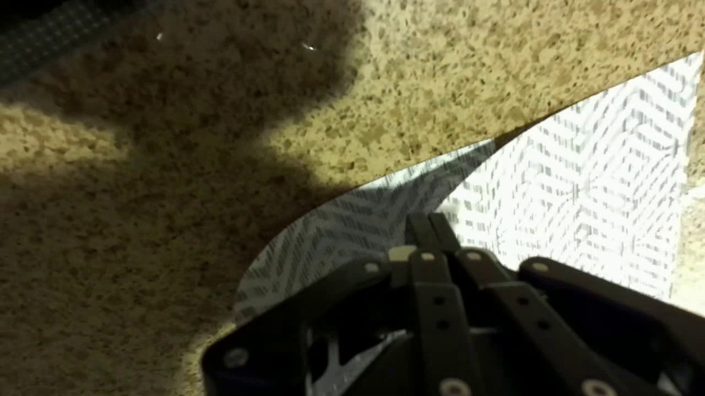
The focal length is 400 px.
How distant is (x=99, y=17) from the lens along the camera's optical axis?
0.15 m

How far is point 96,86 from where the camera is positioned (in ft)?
0.52

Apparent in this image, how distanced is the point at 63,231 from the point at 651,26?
0.30 meters

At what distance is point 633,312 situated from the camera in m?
0.10

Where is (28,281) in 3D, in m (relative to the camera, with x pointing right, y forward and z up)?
(-0.150, 0.186, -0.038)

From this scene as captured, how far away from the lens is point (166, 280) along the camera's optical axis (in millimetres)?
203

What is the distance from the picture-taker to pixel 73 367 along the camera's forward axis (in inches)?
8.39

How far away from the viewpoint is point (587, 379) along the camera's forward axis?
7.1 cm

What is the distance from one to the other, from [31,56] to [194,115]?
58 mm

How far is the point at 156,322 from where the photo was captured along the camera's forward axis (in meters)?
0.21

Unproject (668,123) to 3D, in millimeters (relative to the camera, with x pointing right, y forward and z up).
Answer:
(176, 227, 42)

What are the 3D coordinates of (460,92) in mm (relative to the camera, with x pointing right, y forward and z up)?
(50, 193, 51)

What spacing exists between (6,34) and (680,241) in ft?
1.27

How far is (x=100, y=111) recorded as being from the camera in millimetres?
162

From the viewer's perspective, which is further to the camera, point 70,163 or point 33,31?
point 70,163

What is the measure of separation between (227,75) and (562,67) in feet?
0.52

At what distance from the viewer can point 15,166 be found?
0.536 feet

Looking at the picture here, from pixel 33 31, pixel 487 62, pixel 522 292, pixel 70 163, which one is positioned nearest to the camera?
pixel 522 292

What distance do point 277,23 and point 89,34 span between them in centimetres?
6.9

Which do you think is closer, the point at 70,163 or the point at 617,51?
the point at 70,163

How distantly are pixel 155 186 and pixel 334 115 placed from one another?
3.39 inches

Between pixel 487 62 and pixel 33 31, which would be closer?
pixel 33 31

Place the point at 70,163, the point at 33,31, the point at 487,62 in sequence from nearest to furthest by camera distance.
1. the point at 33,31
2. the point at 70,163
3. the point at 487,62
